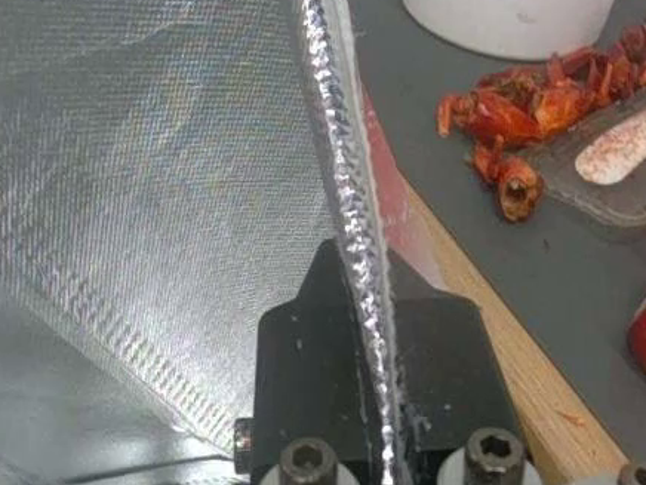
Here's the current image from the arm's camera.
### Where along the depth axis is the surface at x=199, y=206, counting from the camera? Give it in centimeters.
Approximately 18.6 cm.

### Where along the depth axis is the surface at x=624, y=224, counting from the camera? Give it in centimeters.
Approximately 44.9 cm.

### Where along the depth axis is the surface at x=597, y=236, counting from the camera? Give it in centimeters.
Approximately 44.8 cm.

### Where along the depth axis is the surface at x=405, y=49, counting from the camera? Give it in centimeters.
Approximately 62.7 cm.

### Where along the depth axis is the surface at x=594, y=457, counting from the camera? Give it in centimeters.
Approximately 33.0 cm.

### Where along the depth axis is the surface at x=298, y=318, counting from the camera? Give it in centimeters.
Approximately 12.3 cm.

